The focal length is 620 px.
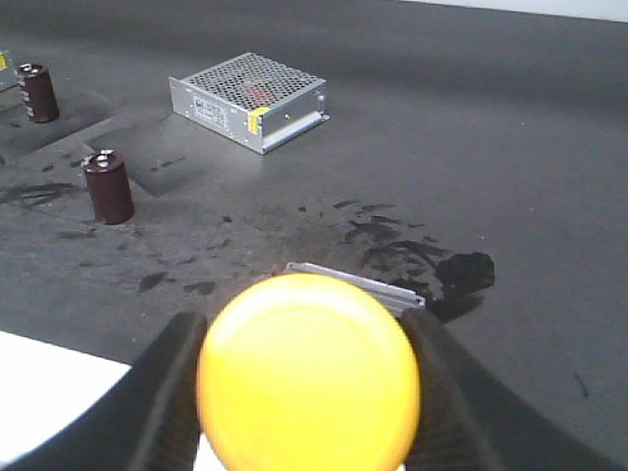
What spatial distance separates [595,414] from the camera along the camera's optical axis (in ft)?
1.168

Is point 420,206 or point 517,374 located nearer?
point 517,374

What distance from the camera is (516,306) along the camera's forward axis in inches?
16.58

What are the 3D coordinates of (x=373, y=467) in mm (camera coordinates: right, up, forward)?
(9, -36, 100)

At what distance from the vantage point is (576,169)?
1.824 ft

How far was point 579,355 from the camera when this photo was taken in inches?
15.31

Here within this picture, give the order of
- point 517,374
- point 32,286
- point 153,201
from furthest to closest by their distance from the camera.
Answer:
point 153,201 > point 32,286 > point 517,374

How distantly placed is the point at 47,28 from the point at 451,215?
2.015 ft

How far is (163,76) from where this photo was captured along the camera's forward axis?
2.293ft

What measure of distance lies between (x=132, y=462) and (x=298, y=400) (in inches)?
1.37

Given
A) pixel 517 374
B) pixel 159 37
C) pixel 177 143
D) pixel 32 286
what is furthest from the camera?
pixel 159 37

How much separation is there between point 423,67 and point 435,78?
0.033 m

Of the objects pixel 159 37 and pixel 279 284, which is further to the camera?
pixel 159 37

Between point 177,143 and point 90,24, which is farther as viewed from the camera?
point 90,24

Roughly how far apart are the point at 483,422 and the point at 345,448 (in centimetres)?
2.7

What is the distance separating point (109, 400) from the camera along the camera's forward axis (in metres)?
0.086

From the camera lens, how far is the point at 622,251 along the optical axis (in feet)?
1.533

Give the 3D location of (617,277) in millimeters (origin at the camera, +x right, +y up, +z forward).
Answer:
(210, -29, 445)

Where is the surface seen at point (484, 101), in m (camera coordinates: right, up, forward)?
(0.180, 0.142, 0.659)

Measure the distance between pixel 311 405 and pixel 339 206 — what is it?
408 millimetres

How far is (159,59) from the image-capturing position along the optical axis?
0.734 metres

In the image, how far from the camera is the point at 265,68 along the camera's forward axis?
62.2 cm

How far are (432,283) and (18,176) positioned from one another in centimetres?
35.9
